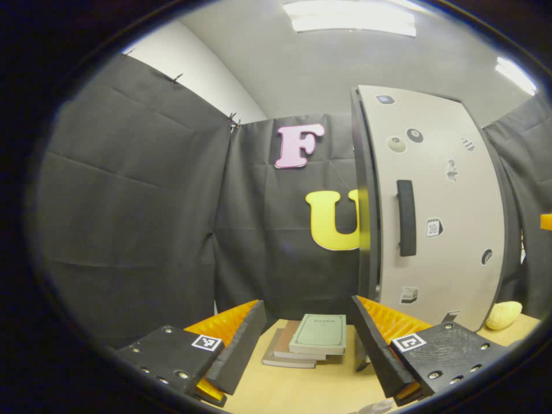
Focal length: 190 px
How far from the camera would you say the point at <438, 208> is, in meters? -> about 0.288 meters
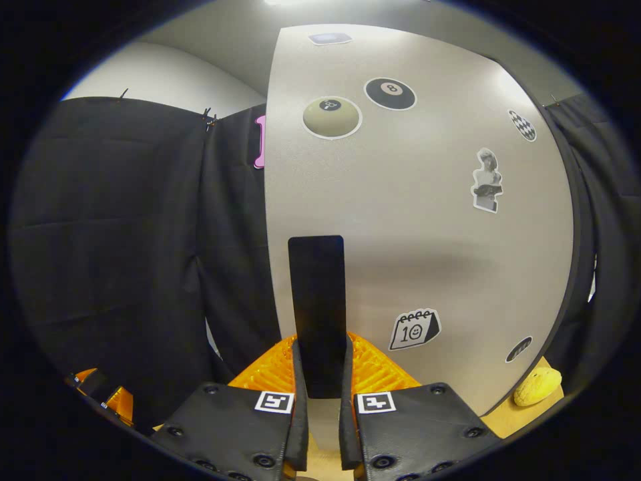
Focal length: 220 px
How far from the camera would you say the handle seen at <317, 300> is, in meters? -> about 0.112 meters
